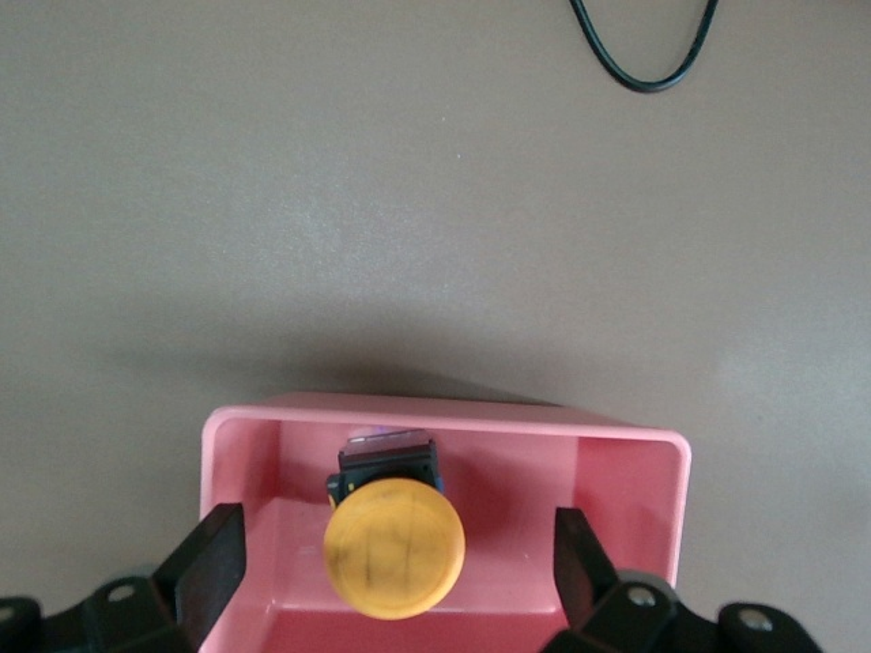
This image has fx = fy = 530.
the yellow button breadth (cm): 3.8
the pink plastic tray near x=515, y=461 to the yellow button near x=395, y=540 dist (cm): 9.6
